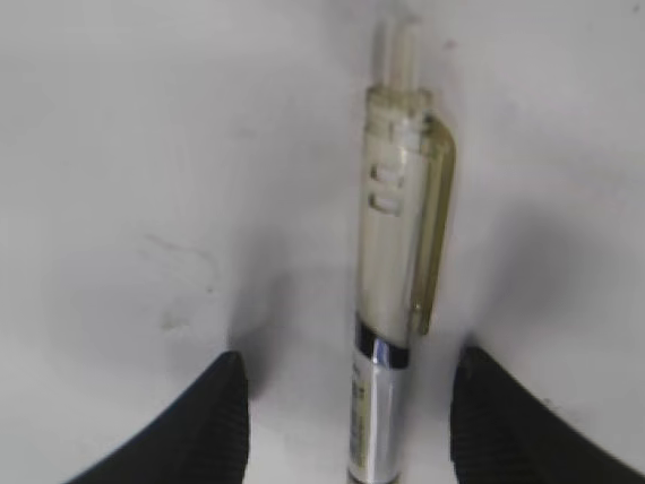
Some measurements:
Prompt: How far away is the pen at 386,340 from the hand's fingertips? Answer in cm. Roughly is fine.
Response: 2 cm

